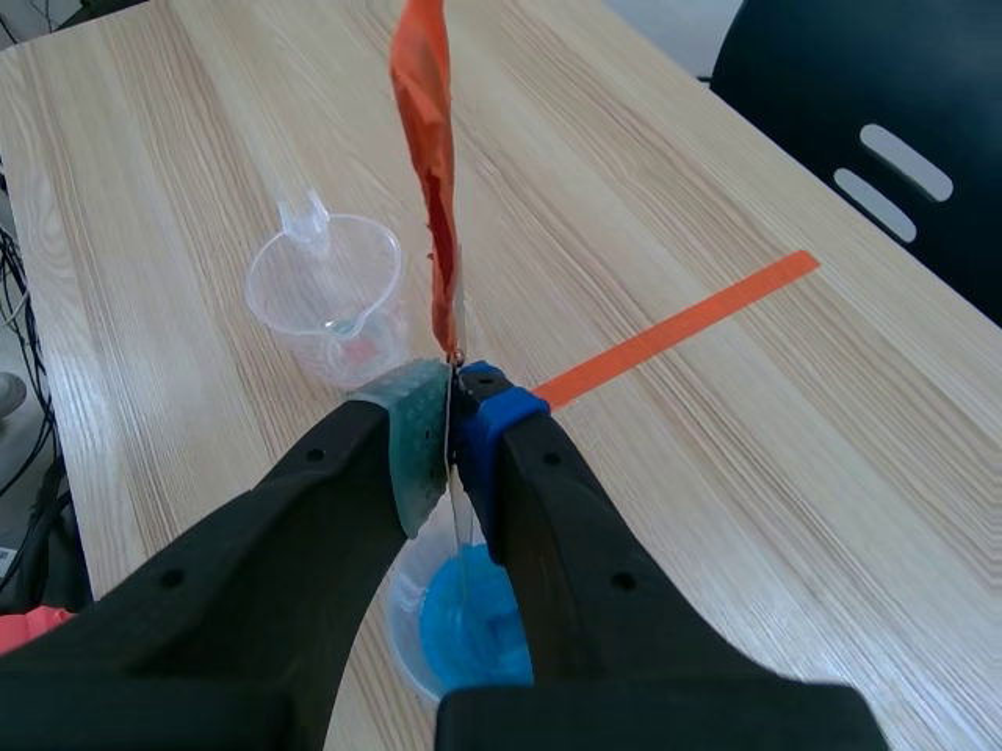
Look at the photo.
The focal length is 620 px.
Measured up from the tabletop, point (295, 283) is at 5.7 cm.
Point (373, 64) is 0.0 cm above the tabletop.
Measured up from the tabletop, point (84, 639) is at 31.2 cm.
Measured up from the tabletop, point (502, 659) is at 1.6 cm.
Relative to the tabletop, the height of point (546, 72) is 0.0 cm.
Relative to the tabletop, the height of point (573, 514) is 29.4 cm.
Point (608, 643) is 30.6 cm above the tabletop.
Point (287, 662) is 28.8 cm above the tabletop.
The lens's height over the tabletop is 37.0 cm.
